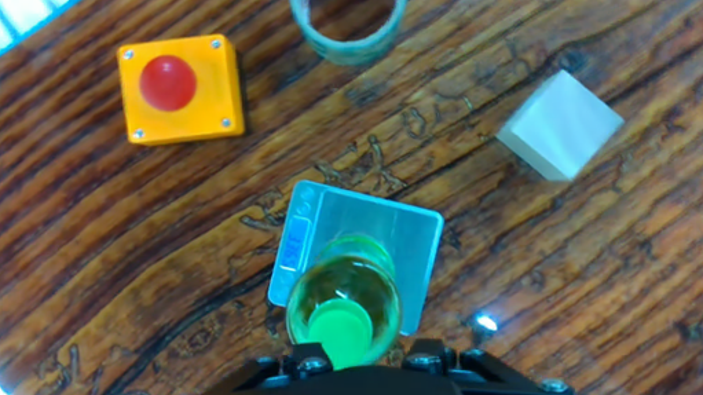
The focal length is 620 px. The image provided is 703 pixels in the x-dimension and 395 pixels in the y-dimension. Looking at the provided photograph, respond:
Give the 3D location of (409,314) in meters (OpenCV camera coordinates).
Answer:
(0.048, 0.096, 0.512)

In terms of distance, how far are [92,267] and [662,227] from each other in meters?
0.477

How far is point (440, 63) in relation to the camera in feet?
1.699

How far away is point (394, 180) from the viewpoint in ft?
1.708

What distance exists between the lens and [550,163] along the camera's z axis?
46.0cm

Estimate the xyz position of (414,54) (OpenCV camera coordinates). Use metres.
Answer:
(0.053, -0.120, 0.518)

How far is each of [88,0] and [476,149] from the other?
1.136ft

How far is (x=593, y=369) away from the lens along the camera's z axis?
51.6cm

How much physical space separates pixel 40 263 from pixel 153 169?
0.400 feet

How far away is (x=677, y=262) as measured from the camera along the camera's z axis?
0.513 m

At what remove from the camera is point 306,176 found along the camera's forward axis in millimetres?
523

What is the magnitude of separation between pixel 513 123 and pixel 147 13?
31.3 cm

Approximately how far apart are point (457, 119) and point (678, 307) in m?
0.243

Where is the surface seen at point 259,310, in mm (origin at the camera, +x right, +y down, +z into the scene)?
(-77, 95, 525)

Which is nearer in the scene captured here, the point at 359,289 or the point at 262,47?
the point at 359,289

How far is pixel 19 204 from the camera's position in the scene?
52.9 centimetres

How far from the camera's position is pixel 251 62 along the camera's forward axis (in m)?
0.522

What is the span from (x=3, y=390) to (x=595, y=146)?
0.517 meters

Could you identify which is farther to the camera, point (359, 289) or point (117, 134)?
point (117, 134)

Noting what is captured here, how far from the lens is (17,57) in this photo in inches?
20.72

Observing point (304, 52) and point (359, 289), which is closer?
point (359, 289)
